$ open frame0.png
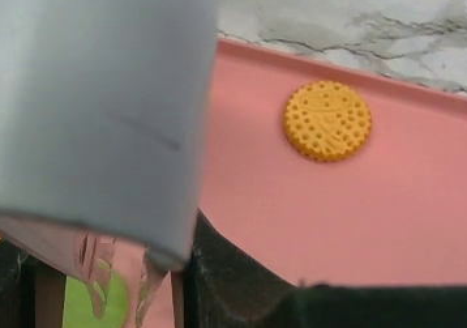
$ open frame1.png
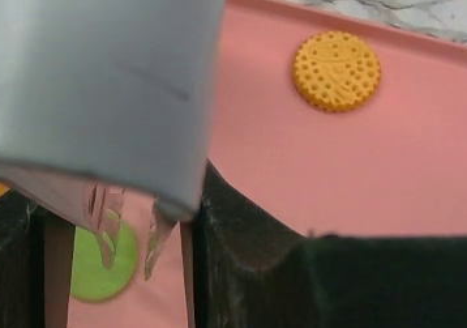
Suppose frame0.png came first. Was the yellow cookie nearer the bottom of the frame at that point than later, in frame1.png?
Yes
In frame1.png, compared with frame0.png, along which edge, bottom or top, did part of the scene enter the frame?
Bottom
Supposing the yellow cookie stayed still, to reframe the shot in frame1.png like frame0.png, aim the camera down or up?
Up
